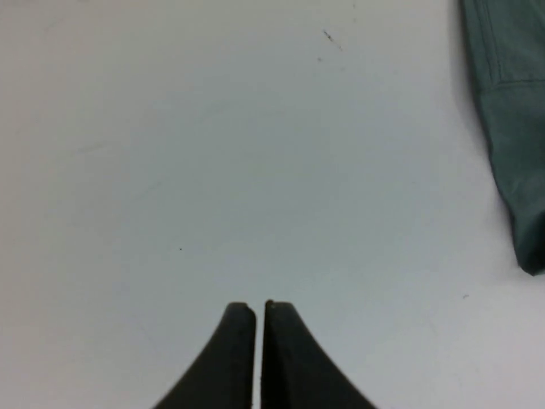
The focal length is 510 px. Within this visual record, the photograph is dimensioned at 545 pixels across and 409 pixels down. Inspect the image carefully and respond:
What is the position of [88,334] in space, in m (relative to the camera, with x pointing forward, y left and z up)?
(0.264, 0.096, -0.068)

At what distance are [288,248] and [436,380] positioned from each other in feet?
0.442

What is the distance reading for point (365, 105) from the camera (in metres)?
0.299

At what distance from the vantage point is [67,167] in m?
0.254

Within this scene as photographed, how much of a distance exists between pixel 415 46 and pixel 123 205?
0.190 meters

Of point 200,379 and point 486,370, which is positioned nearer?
point 200,379

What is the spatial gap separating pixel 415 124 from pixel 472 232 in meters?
0.079

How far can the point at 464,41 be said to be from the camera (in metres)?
0.314

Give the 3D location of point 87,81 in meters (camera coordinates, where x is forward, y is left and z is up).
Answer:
(0.253, 0.092, 0.061)

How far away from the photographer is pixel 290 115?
286mm

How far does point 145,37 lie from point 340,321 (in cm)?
19.3

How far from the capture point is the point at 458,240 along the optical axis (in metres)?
0.326

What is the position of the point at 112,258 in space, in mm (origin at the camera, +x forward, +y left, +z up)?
(264, 84, -28)

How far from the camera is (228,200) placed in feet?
0.920

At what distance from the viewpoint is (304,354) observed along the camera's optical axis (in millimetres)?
90

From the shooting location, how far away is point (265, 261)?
290 mm

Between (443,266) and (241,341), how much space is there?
257 millimetres

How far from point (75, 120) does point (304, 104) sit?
4.80 inches

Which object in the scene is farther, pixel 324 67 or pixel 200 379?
pixel 324 67

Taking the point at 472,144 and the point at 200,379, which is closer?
the point at 200,379

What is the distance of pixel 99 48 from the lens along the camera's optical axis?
25.4 cm
